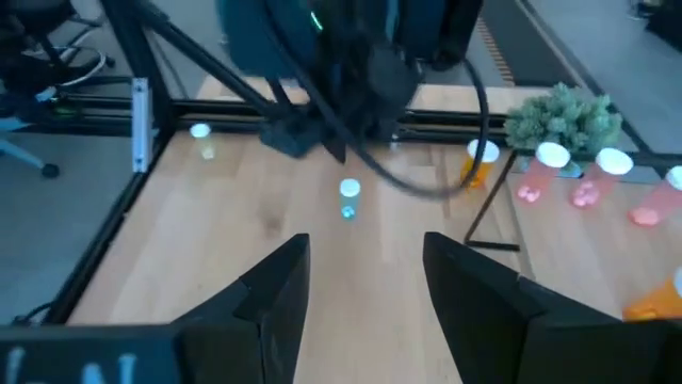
If you tore the picture into two strips with a vertical tear separating the small orange bottle at x=659, y=305 from the white-capped reddish bottle at x=552, y=156, which strip would the small orange bottle at x=659, y=305 be on, the right or left strip?
=> right
Poking the white-capped reddish bottle at x=552, y=156 so it drifts toward the small orange bottle at x=659, y=305: left or right side, as the camera sees it?
=> left
To remove the pink-red bottle at x=614, y=164 from the shot by discarding one half, left or right, which half goes?
=> right
For the shortest reach from an image edge to the pink-red bottle at x=614, y=164, should the arm enter from the left or right edge?
=> right
